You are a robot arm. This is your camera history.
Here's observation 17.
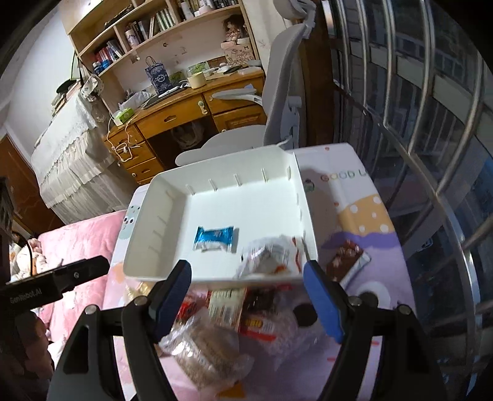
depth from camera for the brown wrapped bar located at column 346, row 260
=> 259mm
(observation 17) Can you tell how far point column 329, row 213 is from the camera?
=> 333mm
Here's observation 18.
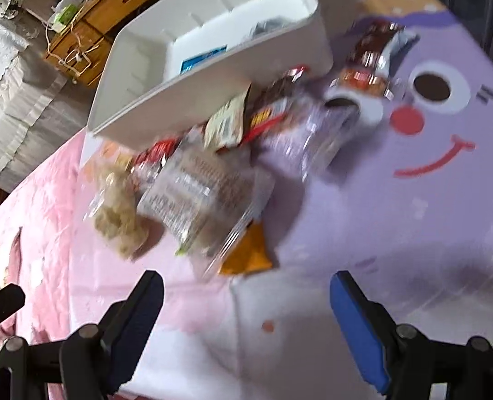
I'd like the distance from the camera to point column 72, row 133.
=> 1487mm
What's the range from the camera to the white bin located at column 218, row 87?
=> 277mm
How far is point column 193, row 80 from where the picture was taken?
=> 259mm
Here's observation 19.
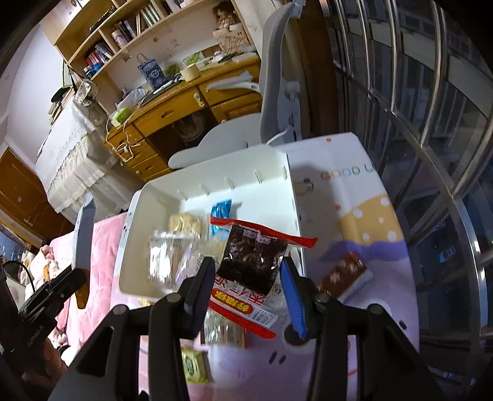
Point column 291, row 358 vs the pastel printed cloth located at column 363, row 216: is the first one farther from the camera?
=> no
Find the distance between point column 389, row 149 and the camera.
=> 359mm
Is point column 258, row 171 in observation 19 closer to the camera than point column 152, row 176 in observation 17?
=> yes
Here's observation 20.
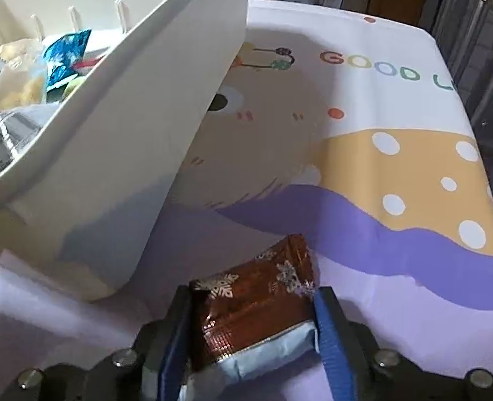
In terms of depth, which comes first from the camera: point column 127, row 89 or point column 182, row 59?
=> point column 127, row 89
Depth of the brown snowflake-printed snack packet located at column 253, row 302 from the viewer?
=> 108mm
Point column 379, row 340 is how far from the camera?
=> 119mm
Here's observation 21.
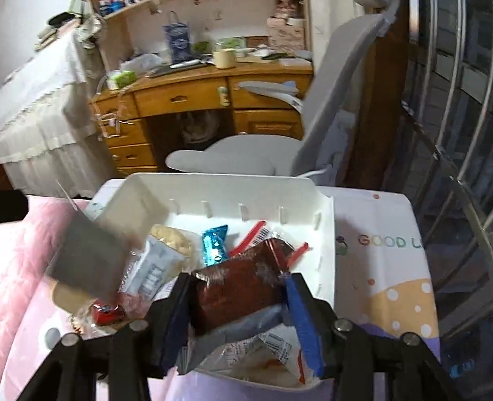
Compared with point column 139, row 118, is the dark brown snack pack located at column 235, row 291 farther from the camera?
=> no
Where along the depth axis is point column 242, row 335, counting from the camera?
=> 102mm
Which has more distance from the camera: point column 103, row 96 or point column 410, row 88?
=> point column 103, row 96
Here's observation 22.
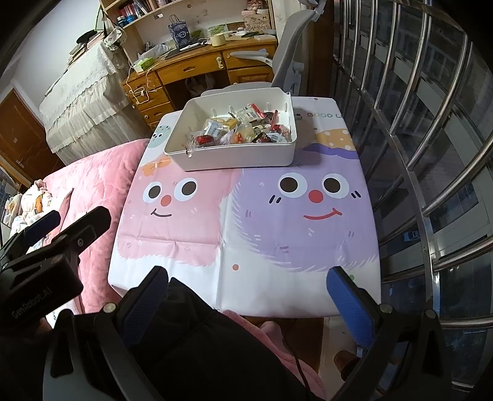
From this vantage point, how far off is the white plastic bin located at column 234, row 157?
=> 419mm
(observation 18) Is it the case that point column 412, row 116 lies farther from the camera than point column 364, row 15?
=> no
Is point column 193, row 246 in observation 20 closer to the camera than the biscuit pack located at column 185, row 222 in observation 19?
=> yes
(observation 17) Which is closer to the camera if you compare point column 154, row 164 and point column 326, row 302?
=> point column 326, row 302
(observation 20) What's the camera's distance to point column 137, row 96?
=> 100mm
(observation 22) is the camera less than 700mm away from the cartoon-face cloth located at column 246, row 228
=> yes
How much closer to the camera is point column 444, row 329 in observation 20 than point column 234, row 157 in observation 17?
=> 247mm
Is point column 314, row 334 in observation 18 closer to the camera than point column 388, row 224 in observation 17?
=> yes
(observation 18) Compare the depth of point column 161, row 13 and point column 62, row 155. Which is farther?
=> point column 62, row 155
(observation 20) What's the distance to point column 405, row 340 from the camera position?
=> 117mm
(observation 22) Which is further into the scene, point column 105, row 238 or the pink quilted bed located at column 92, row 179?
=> the pink quilted bed located at column 92, row 179
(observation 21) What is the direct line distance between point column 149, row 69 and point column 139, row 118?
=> 415mm
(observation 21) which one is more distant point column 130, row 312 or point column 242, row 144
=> point column 242, row 144
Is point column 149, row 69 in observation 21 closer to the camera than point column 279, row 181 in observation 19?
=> no
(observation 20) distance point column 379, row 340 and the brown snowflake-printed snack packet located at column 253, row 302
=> 57mm
